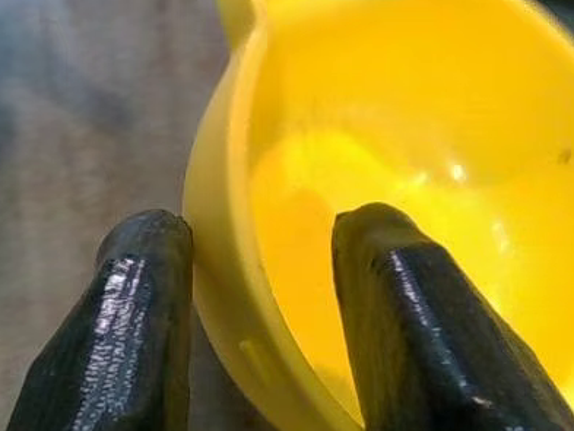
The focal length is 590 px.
How far is the point at <370, 159> to the point at <422, 200>? (Unit: cm) -> 2.3cm
Can you tell how far the point at <370, 159> is from the camera? (Unit: cm) -> 17.7cm
Give the 3D distance separating the point at <143, 183> and the point at <352, 352>. (Unit: cm) -> 7.3cm
Would the point at <354, 306> be more than 4cm from the camera in this shot? Return a boolean. -> true
In this picture, how far from the camera is the point at <143, 183>? (Unit: cm) -> 14.5cm
Does the point at <422, 200> or the point at <352, 352> sit farther from the camera? -> the point at <422, 200>
Which is further off, the point at <38, 192> or the point at <517, 59>? -> the point at <517, 59>
